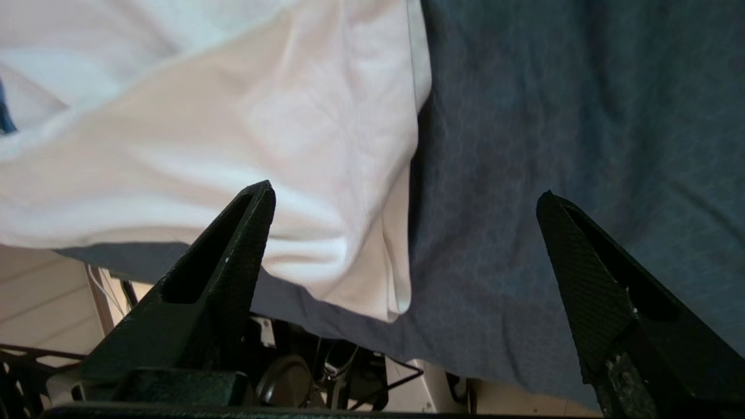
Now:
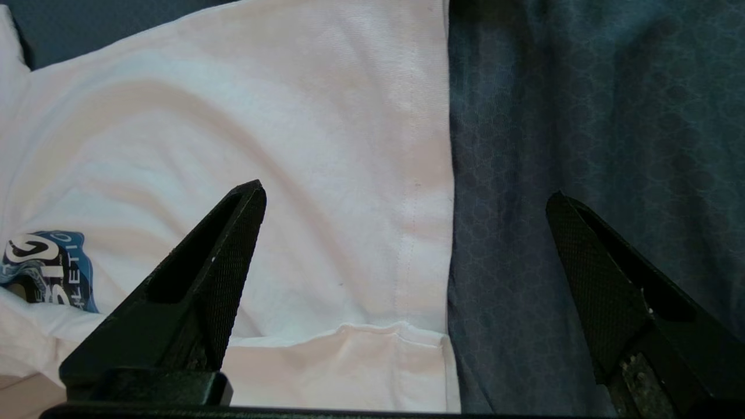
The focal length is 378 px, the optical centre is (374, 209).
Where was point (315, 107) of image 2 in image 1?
out of view
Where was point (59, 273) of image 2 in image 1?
out of view
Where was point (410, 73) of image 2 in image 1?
out of view
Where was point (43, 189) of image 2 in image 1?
out of view
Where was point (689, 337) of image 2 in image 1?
on the gripper
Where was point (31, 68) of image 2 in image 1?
out of view
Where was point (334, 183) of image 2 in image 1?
out of view
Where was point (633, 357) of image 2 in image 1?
on the gripper
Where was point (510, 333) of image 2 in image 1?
out of view
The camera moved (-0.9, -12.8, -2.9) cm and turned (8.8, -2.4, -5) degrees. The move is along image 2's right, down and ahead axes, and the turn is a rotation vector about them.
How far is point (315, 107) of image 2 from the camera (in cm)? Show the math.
Match in image 1: out of view, so can't triangulate
Depth ~ 20.9 cm
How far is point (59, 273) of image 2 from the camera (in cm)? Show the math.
Match in image 1: out of view, so can't triangulate
Depth ~ 35.9 cm
